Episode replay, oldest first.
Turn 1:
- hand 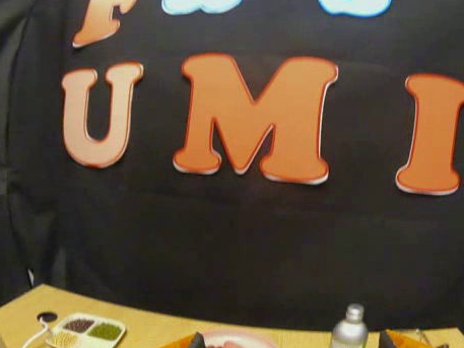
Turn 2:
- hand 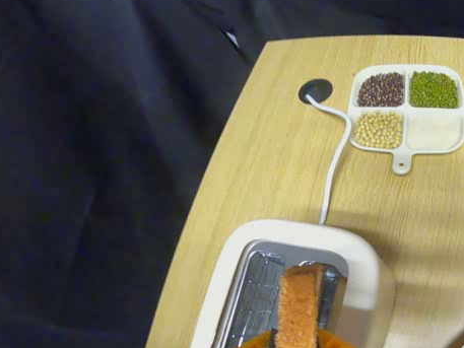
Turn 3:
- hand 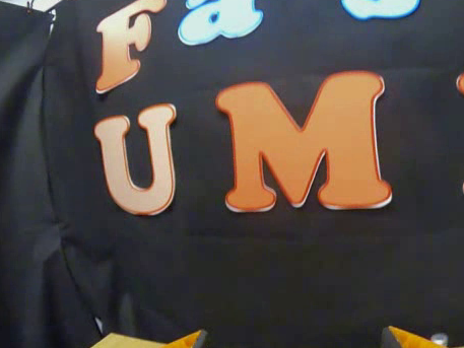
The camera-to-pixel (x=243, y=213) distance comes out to 73.4 cm.
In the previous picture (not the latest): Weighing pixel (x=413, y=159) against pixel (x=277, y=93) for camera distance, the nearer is pixel (x=413, y=159).
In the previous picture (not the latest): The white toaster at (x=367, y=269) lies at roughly 18.3 cm from the camera.
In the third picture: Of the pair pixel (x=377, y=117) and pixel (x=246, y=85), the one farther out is pixel (x=246, y=85).
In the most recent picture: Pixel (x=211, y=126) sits 76.0 cm from the camera.
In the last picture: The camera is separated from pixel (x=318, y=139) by 63.9 cm.
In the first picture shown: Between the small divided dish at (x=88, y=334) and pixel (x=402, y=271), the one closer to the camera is the small divided dish at (x=88, y=334).
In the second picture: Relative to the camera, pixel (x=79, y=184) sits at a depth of 74.1 cm.
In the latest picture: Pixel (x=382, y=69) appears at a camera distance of 57.7 cm.
